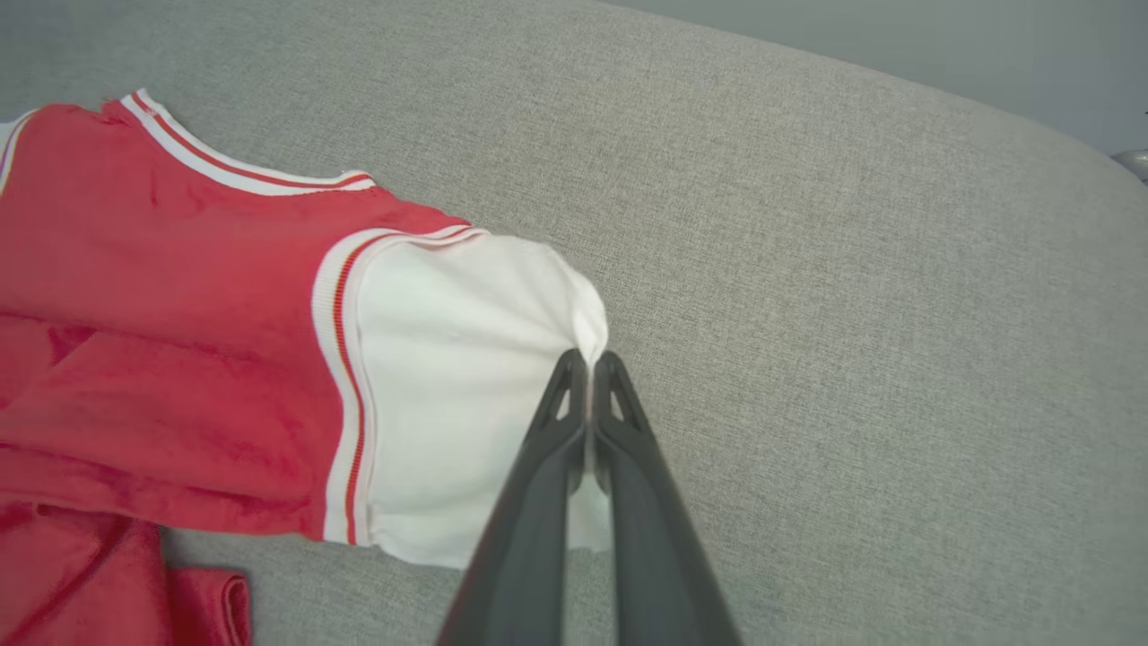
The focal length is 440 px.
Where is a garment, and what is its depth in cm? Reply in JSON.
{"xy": [284, 342], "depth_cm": 15.9}
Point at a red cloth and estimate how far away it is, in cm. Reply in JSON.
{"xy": [173, 400], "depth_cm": 17.4}
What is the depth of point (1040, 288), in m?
0.22
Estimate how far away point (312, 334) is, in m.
0.14
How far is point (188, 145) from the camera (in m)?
0.23
